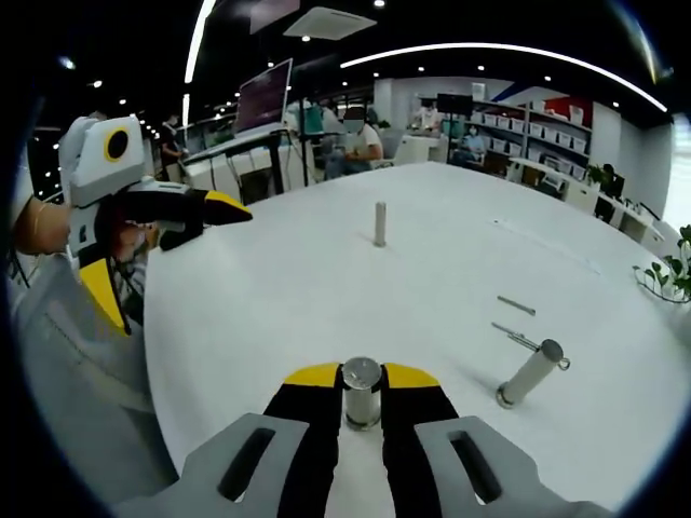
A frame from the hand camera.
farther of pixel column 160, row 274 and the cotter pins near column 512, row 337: Pixel column 160, row 274.
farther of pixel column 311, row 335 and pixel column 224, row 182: Pixel column 224, row 182.
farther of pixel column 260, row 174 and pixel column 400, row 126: Pixel column 400, row 126.
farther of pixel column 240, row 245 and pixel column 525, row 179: Pixel column 525, row 179.
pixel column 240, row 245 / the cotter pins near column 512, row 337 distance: 395 mm.
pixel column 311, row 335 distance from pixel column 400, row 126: 6221 mm.
